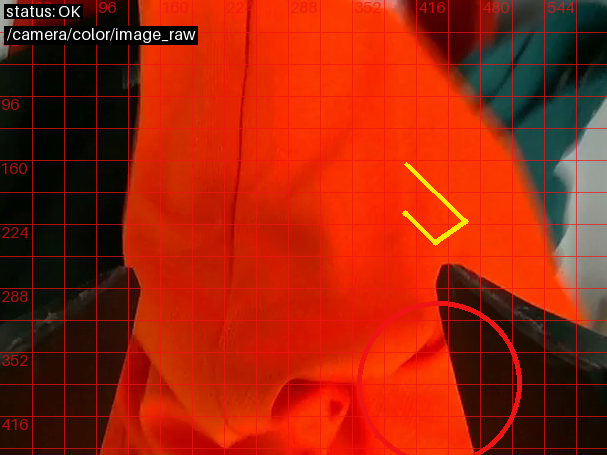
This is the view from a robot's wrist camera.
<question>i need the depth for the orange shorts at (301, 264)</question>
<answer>19.4cm or so.</answer>
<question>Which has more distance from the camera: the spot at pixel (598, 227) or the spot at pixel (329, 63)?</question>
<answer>It would be the spot at pixel (598, 227).</answer>
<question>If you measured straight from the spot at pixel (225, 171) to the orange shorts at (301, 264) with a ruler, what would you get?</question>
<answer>roughly 4.7cm</answer>
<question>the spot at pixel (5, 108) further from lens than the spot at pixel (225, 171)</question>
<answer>Yes</answer>
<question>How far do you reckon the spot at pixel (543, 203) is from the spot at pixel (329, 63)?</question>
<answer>It's about 17.3cm.</answer>
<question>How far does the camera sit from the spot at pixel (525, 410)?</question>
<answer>It's 9.7cm away.</answer>
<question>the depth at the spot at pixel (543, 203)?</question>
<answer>It's about 30.7cm away.</answer>
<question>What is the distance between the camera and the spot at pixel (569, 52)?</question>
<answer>About 31.8cm.</answer>
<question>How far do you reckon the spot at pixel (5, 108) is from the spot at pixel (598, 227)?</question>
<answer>About 41.7cm apart.</answer>
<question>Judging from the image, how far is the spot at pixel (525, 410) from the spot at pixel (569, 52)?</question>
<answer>Somewhere around 28.8cm.</answer>
